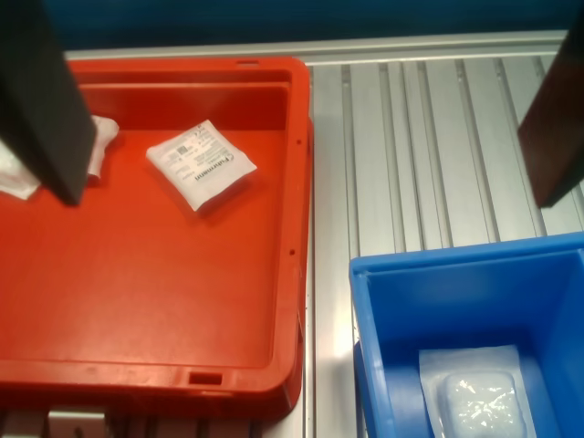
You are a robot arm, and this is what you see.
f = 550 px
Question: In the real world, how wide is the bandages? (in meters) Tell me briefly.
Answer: Best guess: 0.066 m.

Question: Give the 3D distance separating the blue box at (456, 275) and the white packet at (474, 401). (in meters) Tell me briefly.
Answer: I get 0.095 m.

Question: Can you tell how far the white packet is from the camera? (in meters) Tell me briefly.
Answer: It's 0.379 m away.

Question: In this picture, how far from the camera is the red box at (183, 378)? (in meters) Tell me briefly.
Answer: Estimated at 0.358 m.

